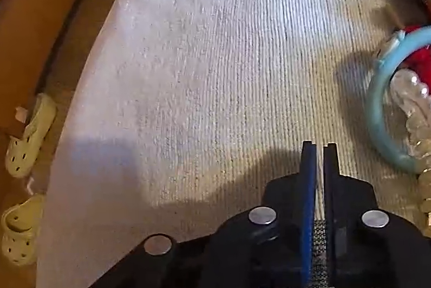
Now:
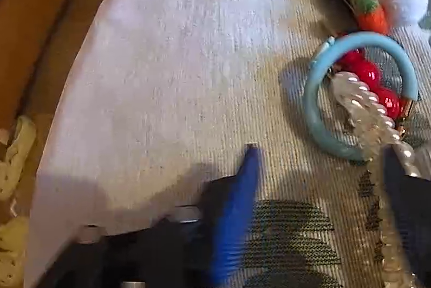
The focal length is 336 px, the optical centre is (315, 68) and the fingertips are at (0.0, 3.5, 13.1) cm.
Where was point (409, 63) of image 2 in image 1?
out of view
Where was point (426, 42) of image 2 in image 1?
out of view
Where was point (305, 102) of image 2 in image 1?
[369, 104]
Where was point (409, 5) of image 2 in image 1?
out of view
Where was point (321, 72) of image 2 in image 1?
[390, 70]
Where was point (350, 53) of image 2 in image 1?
[421, 49]
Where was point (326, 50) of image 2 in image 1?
[397, 45]
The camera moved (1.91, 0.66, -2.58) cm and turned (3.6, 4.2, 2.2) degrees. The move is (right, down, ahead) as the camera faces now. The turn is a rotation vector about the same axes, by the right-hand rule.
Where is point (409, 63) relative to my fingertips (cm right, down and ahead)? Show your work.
In image 1: out of view, so can't triangulate
Estimated depth ≈ 16.8 cm
Right of the camera = (x - centre x) · depth / focal length = (409 - 315) · 16.8 / 336 = 4.7 cm
Down from the camera = (y - centre y) · depth / focal length = (63 - 68) · 16.8 / 336 = -0.2 cm
Offset = (right, down, depth) - fingertips = (4.7, -0.2, 16.8) - (0.0, 3.5, 13.1) = (4.7, -3.7, 3.7) cm
Between the fingers? no
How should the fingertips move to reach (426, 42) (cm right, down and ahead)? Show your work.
In image 1: out of view, so can't triangulate
Estimated depth ≈ 19.3 cm
Right of the camera ≈ 6.7 cm
Down from the camera ≈ -1.5 cm
Offset = (right, down, depth) - fingertips = (6.7, -1.5, 19.3) - (0.0, 3.5, 13.1) = (6.7, -5.0, 6.2) cm
Between the fingers? no
